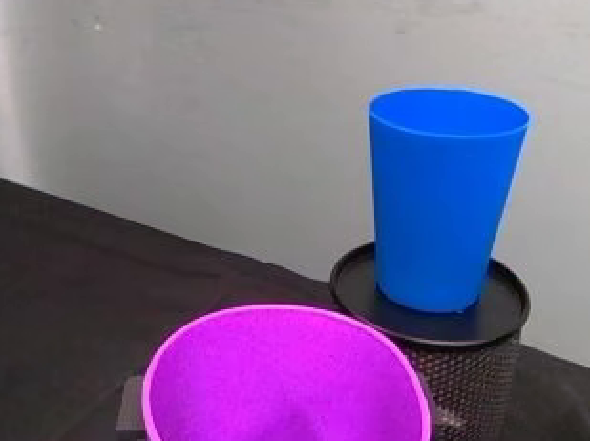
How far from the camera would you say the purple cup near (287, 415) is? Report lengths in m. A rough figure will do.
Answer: 0.16 metres
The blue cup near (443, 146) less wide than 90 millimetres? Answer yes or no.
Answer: yes
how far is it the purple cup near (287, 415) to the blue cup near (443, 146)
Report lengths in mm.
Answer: 145 millimetres
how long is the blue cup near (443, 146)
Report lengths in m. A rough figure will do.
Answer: 0.09 metres
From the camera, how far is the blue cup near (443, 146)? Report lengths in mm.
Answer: 276 millimetres
